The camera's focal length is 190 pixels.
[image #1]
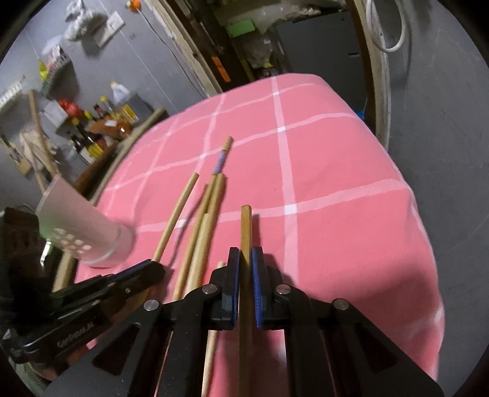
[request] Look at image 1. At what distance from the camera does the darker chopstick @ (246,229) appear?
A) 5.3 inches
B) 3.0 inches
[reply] A)
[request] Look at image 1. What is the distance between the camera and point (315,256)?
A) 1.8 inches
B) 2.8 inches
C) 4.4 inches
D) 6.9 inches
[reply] C)
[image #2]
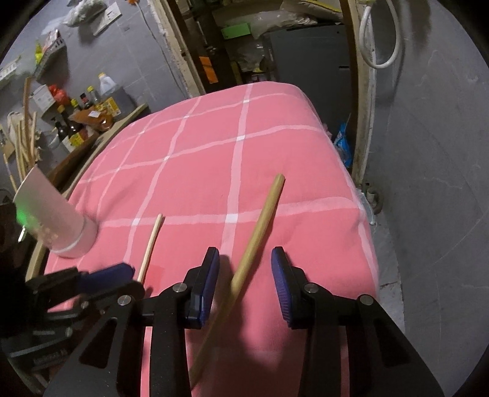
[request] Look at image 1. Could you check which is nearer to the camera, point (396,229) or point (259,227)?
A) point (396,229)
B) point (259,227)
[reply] A)
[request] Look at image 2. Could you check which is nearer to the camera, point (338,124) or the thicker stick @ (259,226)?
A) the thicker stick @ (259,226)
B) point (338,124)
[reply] A)
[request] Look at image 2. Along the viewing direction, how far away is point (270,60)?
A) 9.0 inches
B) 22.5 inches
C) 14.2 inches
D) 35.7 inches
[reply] D)
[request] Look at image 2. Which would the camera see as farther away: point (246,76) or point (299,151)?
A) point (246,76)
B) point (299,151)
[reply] A)
